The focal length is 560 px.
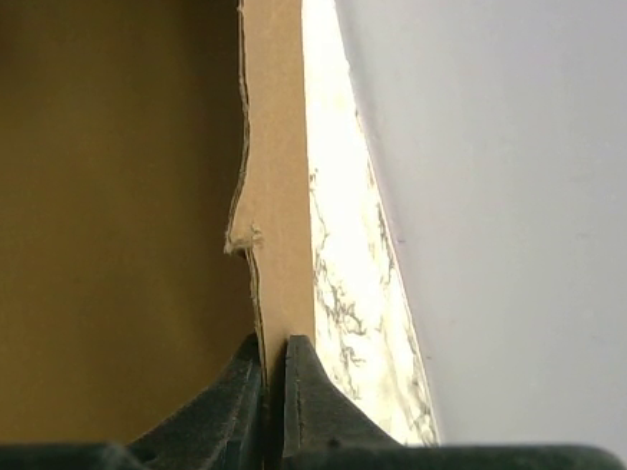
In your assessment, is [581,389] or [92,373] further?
[581,389]

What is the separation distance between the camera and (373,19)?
0.500 metres

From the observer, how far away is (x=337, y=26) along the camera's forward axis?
504 millimetres

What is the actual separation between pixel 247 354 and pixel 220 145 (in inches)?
3.59

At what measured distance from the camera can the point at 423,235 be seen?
533 millimetres

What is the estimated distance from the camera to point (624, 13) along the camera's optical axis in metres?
0.393

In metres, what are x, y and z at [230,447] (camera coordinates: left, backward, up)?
(0.012, -0.076, -0.030)

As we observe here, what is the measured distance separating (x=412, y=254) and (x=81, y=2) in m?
0.391

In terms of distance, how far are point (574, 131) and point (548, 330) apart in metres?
0.172

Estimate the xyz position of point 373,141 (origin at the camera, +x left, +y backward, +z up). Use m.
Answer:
(-0.055, -0.527, 0.086)

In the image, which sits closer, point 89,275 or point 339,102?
point 89,275

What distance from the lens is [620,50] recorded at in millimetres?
400

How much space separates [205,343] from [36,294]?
0.084 meters

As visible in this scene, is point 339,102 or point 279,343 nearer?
point 279,343

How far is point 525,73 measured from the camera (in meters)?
0.442

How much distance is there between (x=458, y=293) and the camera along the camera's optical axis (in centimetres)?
53.0

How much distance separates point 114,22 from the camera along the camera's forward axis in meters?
0.212

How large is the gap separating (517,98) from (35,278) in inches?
14.75

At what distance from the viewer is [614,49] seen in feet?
1.318

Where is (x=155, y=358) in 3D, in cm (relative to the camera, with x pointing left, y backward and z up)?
(5.7, -20.0, -4.5)

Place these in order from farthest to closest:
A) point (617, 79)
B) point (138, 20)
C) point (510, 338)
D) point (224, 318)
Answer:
point (510, 338)
point (617, 79)
point (138, 20)
point (224, 318)

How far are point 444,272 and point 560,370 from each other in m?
0.133

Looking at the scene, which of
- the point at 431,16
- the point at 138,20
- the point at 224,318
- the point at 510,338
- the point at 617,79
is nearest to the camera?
the point at 224,318
